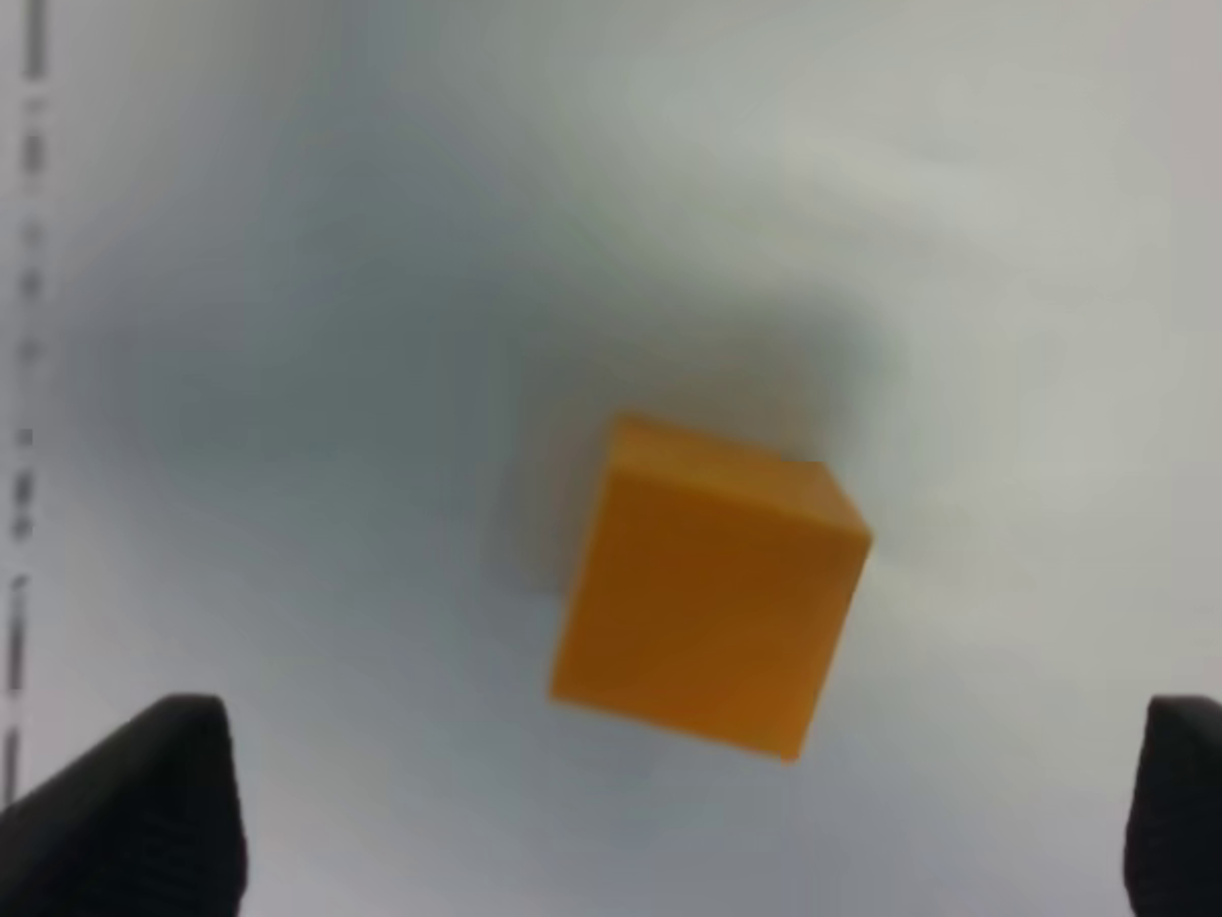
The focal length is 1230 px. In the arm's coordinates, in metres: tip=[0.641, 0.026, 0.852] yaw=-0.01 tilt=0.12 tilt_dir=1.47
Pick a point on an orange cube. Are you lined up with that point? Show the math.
Orange cube: at (724, 560)
Where the gripper would land: (677, 520)
Gap right in the picture: about 0.007 m
Gap up in the picture: about -0.007 m
Picture right, in the arm's axes = (cos(yaw), sin(yaw)) = (cos(-0.01), sin(-0.01)) = (1.000, -0.010)
Picture up, in the arm's axes = (-sin(yaw), cos(yaw)) = (0.010, 1.000)
Move = gap right * picture right + gap up * picture up = 0.007 * (1.000, -0.010) + (-0.007) * (0.010, 1.000) = (0.007, -0.007) m
New position = tip + move = (0.641, 0.026) + (0.007, -0.007) = (0.648, 0.019) m
Length of the move = sqrt(0.007^2 + (-0.007)^2) = 0.010 m
Lined up (within 0.02 m)? 0.010 < 0.02, so yes
